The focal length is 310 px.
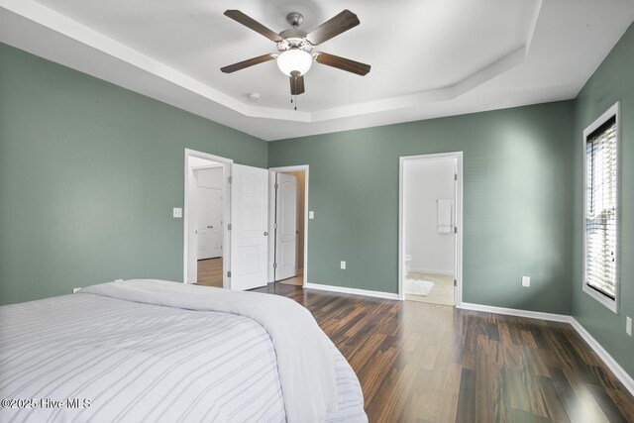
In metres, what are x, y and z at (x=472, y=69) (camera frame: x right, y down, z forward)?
(1.63, -1.49, 3.26)

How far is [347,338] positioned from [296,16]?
2852 millimetres

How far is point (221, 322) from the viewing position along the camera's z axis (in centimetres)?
139

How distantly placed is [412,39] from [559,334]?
3249 millimetres

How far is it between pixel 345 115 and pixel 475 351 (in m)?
3.23

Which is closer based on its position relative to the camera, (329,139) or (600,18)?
(600,18)

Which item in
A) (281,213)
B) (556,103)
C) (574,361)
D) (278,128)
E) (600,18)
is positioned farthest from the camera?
(281,213)

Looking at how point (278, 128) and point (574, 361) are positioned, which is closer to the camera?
point (574, 361)

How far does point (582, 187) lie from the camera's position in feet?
10.6

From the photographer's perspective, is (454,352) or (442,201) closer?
(454,352)

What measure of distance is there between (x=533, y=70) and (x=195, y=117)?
3938 mm

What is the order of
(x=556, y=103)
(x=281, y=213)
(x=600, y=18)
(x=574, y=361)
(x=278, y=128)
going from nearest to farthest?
(x=600, y=18) < (x=574, y=361) < (x=556, y=103) < (x=278, y=128) < (x=281, y=213)

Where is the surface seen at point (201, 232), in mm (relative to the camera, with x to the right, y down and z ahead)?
(-2925, 527, 7871)

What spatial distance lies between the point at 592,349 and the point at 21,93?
17.9 feet

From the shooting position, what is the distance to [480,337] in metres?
3.09

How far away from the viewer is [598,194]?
9.43 ft

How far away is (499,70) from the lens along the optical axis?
120 inches

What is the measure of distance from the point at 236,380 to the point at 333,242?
396 cm

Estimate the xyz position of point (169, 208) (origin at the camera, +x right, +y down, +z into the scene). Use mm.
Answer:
(-1835, -37, 3873)

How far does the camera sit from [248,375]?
1209 millimetres

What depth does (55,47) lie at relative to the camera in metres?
2.61

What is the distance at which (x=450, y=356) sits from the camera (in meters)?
2.66

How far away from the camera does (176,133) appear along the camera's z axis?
399 centimetres
